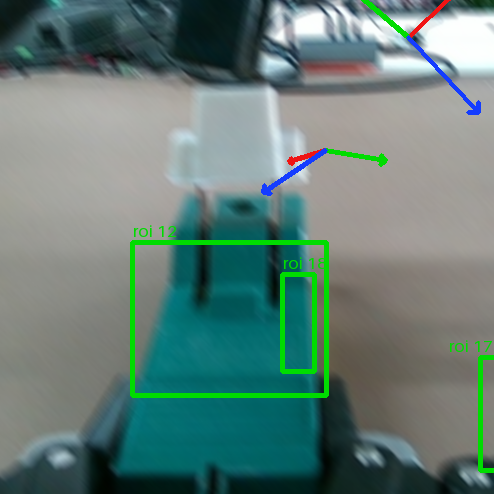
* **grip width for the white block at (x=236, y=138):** 3.7cm
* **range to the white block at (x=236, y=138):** 16.3cm
